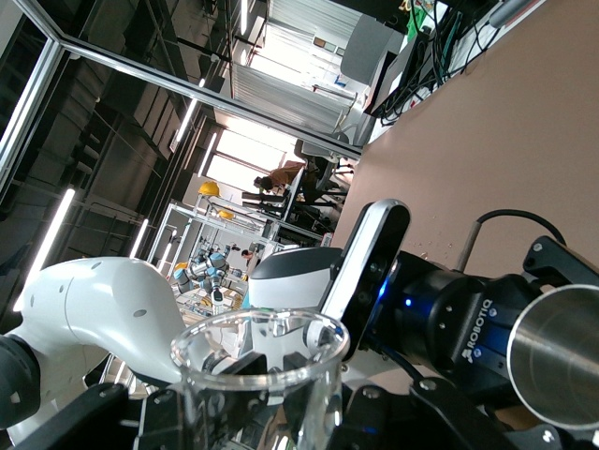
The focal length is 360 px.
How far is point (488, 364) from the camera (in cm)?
16.0
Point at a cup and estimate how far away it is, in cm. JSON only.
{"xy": [269, 394], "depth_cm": 10.1}
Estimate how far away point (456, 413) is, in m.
0.093
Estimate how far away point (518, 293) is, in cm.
15.5
